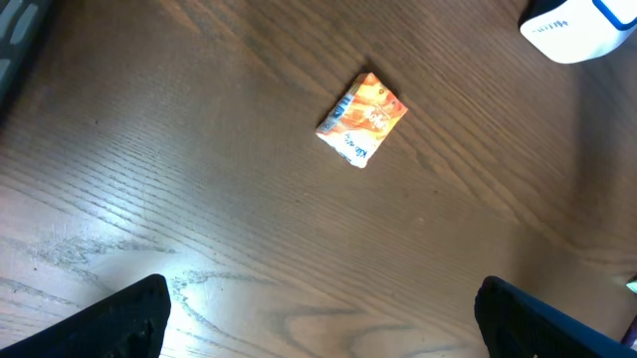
How far would the fingers have to move in a straight line to touch the white barcode scanner, in millimetres?
=> 387 mm
